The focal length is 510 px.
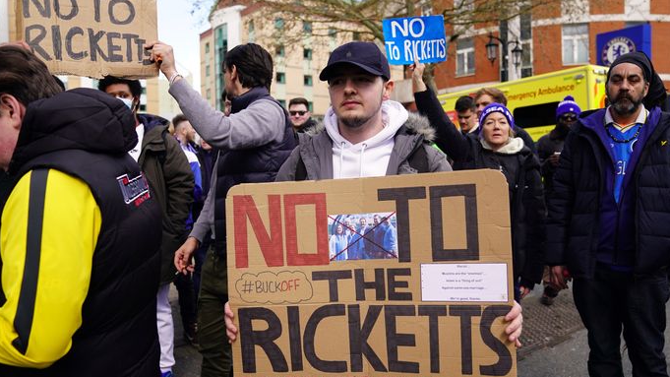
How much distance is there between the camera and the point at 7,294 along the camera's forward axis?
140cm

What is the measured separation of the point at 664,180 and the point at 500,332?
1607mm

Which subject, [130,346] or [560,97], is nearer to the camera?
[130,346]

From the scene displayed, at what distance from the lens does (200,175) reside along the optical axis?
18.0 feet

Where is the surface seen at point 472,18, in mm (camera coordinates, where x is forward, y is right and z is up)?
(18124, 4930, 6086)

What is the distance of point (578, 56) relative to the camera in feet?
82.4

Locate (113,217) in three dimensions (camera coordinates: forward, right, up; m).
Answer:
(1.54, -0.67, -0.09)

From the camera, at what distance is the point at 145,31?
2.63 metres

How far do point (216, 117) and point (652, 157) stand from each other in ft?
7.47

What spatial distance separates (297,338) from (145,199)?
0.73 metres

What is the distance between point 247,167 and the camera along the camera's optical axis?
2.63 m

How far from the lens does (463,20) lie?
18113 millimetres

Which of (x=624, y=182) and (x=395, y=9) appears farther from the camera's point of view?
(x=395, y=9)

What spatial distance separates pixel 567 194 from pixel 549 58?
2457 centimetres

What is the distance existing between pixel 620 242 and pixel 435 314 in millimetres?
1572

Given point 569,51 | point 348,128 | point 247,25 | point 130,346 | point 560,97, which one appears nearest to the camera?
point 130,346

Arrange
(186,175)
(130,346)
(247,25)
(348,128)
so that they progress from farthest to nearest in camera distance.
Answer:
(247,25) > (186,175) > (348,128) > (130,346)

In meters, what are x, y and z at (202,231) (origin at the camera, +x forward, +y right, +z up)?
(3.08, -0.80, -0.26)

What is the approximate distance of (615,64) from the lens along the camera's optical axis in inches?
113

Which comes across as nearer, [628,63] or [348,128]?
[348,128]

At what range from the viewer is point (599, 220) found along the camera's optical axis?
282 cm

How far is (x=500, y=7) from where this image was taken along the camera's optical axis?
690 inches

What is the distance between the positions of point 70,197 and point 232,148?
1.05 m
